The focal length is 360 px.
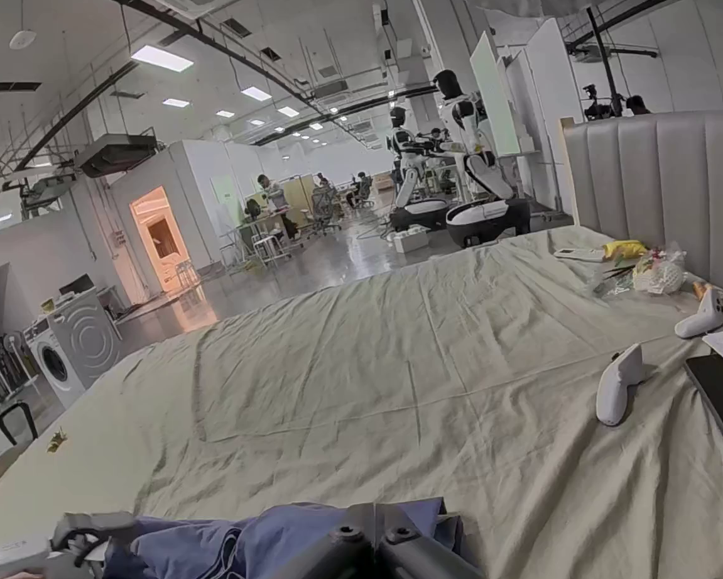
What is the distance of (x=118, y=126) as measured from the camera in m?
5.999

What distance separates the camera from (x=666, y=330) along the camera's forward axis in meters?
0.443

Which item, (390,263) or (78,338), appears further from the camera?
(390,263)

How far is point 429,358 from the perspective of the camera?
598 mm

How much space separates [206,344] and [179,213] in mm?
7001

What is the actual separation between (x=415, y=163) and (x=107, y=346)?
3.589 meters

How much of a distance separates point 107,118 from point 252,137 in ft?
10.793

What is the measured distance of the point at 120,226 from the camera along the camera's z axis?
6925 mm

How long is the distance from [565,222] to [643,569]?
342.1cm

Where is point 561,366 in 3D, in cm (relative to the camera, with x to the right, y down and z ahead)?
(29.5, 10.4, 46.1)

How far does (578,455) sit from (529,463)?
56 millimetres

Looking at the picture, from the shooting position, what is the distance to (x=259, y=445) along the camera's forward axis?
19.69 inches

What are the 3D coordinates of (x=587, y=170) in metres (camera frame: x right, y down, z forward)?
(0.687, -0.399, 0.937)

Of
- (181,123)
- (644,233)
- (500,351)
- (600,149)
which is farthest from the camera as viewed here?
(181,123)

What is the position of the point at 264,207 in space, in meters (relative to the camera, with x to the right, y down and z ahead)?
(-1.786, -1.557, 6.454)

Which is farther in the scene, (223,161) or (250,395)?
(223,161)

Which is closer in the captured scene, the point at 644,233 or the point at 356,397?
the point at 356,397

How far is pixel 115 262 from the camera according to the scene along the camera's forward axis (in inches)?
260.46

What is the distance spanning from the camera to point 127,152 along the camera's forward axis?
6.064 metres

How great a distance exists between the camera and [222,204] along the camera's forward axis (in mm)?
7267

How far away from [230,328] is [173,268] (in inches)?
278.54

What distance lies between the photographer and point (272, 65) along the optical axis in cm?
710.3

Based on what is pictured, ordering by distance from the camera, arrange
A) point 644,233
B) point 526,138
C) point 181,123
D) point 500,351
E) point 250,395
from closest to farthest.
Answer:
point 500,351 → point 250,395 → point 644,233 → point 526,138 → point 181,123
